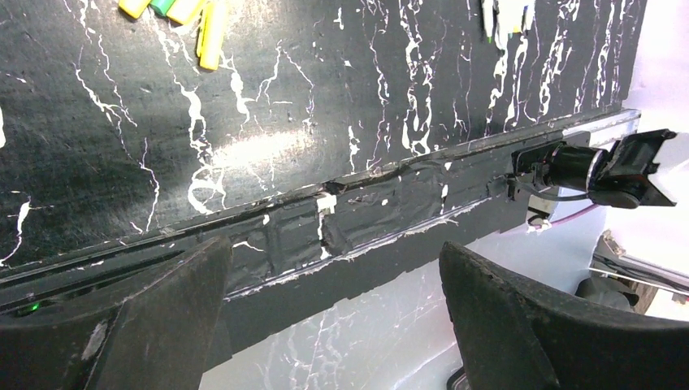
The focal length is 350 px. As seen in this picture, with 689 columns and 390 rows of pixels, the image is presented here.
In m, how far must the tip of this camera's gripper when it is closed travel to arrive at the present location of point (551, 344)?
0.092

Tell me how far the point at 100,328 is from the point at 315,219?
0.256 m

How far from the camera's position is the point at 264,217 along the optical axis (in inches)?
11.55

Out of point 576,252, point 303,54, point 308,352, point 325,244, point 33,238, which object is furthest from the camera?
point 576,252

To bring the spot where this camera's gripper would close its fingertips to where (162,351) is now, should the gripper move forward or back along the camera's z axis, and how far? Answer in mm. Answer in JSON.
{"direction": "back", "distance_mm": 57}

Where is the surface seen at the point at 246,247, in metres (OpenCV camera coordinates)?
(-0.076, 0.041, 0.291)

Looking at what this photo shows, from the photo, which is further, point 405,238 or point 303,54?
point 405,238

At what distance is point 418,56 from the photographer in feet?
1.098

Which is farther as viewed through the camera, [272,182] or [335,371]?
[335,371]

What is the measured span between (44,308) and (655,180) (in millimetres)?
561

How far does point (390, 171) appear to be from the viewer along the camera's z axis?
1.184ft

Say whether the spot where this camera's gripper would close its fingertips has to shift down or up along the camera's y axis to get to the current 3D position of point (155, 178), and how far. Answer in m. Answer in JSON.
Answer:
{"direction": "up", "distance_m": 0.032}

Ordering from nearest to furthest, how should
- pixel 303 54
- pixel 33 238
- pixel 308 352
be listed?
pixel 33 238
pixel 303 54
pixel 308 352

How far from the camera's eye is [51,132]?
20.2cm

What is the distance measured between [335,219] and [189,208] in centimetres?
13.1

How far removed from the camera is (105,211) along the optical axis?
0.745ft

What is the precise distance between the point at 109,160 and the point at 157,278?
165mm

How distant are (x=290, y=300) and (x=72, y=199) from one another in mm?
189

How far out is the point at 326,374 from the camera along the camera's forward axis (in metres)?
0.382

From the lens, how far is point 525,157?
472 mm

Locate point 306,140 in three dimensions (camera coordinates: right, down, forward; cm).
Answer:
(-2.6, -4.9, 29.4)

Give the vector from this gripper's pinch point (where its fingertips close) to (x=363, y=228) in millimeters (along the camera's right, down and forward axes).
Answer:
(28, 12, 206)

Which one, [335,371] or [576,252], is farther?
[576,252]

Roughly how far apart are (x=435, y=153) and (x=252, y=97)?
8.43 inches

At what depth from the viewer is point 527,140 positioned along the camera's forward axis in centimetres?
47.6

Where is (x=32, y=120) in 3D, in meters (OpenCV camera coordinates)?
(-0.173, -0.044, 0.196)

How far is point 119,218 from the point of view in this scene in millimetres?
233
